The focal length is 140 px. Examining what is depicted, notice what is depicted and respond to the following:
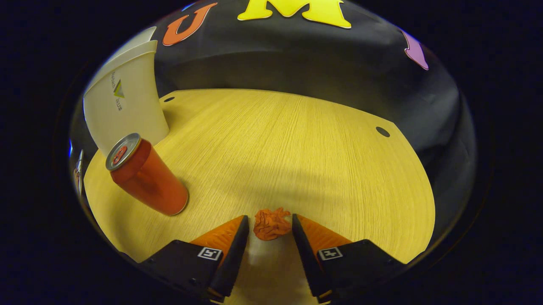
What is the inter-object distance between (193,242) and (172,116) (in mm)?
394

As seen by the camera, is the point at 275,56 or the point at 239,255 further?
the point at 275,56

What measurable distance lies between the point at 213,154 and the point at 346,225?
0.236 metres

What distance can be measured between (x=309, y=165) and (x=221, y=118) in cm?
23.0

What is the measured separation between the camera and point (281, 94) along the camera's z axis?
42.2 centimetres

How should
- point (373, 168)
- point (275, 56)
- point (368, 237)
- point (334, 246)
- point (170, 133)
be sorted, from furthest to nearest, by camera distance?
point (275, 56), point (170, 133), point (373, 168), point (368, 237), point (334, 246)

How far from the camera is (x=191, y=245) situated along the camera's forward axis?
0.207 feet

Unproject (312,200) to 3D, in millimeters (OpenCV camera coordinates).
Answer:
(53, 66, 166)

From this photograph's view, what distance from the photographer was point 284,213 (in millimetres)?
147

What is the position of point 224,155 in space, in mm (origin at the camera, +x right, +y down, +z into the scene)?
(-79, -3, 214)

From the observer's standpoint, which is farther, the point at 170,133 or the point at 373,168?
the point at 170,133

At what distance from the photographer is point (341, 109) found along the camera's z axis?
37.9 centimetres

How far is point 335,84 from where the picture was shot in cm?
34.5

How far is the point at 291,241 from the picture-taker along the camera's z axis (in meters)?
0.123

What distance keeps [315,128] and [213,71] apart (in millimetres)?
448

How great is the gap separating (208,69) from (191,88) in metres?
0.157

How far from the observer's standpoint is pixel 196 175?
18.2 centimetres

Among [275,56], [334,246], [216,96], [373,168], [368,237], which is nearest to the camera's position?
[334,246]

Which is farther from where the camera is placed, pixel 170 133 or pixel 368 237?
pixel 170 133

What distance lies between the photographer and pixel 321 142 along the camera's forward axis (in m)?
0.253

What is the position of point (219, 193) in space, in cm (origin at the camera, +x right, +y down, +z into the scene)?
(-7.0, 5.6, 16.5)

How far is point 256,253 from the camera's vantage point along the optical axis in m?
0.112

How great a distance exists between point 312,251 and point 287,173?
0.438 ft
